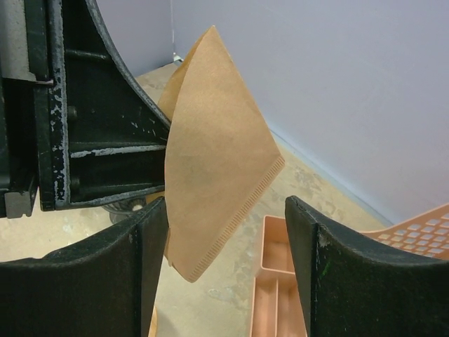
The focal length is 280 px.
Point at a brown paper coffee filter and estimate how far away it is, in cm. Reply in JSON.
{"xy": [223, 158], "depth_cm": 14.6}
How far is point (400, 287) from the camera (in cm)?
5.0
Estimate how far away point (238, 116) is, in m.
0.144
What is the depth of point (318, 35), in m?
0.480
